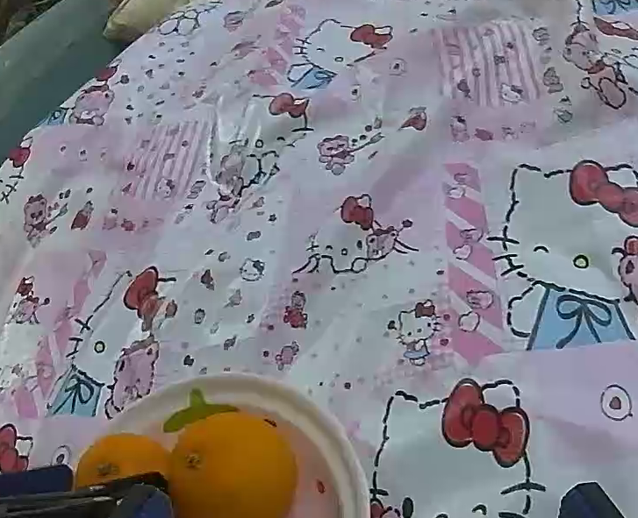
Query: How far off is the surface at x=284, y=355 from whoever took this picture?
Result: 308 mm
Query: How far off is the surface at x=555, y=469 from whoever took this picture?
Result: 191 mm
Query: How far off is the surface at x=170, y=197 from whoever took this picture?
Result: 479 mm
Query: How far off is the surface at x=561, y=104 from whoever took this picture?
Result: 341 mm
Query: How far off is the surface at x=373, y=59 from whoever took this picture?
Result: 454 mm
